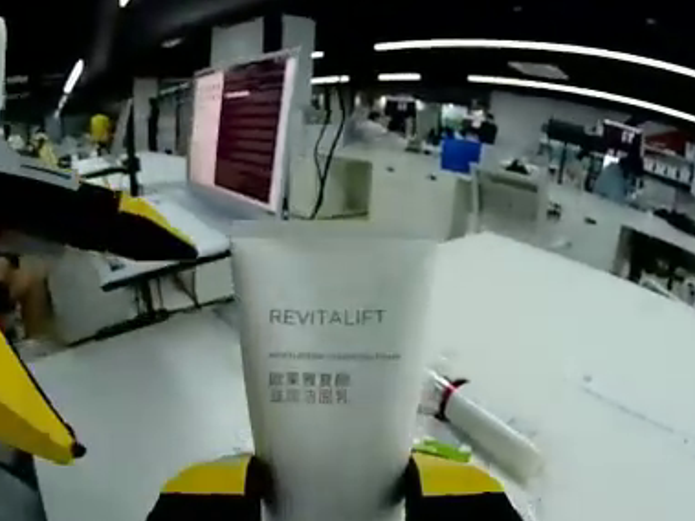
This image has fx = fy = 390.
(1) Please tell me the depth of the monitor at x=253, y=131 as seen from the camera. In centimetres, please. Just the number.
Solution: 54.2
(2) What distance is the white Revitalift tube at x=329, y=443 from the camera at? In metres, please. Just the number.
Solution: 0.100
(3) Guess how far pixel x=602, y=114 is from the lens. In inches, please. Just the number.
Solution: 184.1
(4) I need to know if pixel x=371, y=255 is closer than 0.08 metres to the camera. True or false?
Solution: false
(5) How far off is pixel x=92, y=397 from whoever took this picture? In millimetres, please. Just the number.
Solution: 354
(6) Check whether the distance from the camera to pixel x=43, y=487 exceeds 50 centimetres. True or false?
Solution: false
